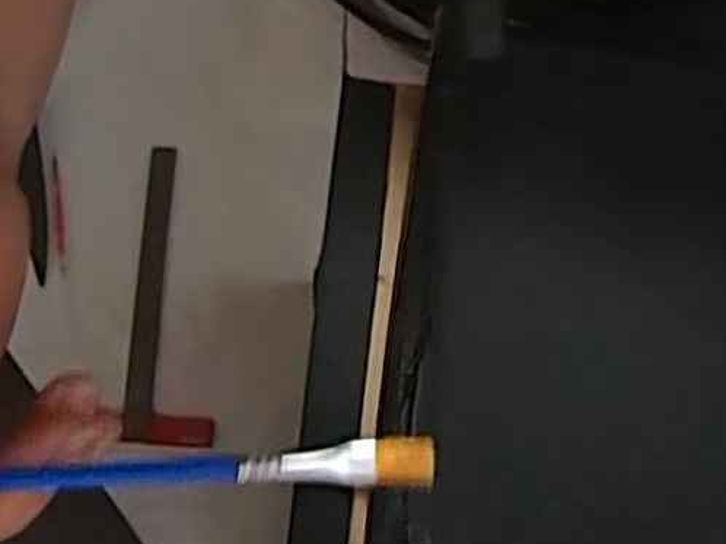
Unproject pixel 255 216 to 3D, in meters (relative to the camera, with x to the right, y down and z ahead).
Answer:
(-0.065, -0.034, 0.612)

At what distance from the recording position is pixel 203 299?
0.60 meters

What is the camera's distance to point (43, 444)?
0.673 ft

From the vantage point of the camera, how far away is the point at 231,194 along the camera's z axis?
611mm

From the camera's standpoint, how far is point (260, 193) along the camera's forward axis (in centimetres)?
61.5

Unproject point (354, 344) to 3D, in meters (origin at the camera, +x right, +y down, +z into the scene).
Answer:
(-0.002, 0.015, 0.227)

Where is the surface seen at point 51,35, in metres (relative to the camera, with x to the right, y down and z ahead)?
(-0.098, -0.074, 0.310)

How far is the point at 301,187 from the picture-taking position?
617 mm

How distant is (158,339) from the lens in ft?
1.92

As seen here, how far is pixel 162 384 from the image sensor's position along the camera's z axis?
0.58 meters

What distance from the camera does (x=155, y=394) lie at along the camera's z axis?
1.896 feet

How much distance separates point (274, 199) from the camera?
614 mm
